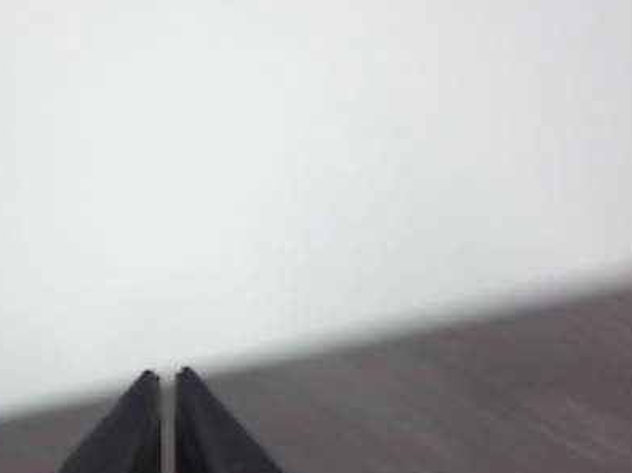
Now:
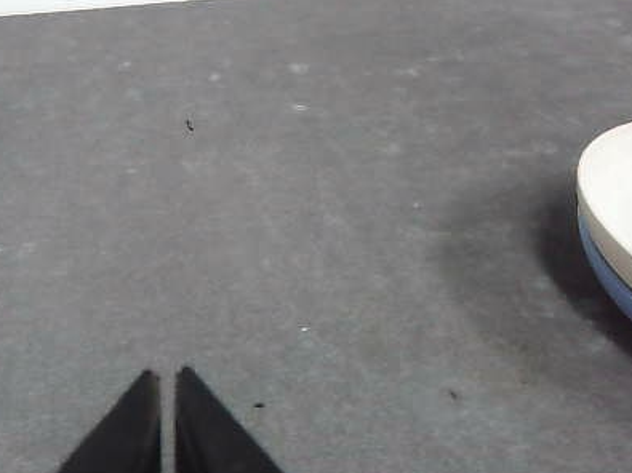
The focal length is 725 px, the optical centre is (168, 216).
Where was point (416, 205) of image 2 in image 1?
out of view
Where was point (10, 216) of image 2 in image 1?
out of view
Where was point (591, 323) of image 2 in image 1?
out of view
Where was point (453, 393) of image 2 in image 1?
out of view
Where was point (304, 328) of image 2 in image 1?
out of view
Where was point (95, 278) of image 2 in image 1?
out of view
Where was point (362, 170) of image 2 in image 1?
out of view
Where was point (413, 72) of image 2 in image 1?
out of view
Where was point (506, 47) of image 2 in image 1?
[309, 447]
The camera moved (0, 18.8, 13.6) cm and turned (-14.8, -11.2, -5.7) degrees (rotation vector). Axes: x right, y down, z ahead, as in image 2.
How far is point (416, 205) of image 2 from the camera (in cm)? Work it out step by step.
Same point in image 1: out of view, so can't triangulate
Depth by eye ≈ 38.3 cm
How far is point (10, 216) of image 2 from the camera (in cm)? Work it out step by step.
Same point in image 1: out of view, so can't triangulate
Depth by eye ≈ 39.7 cm
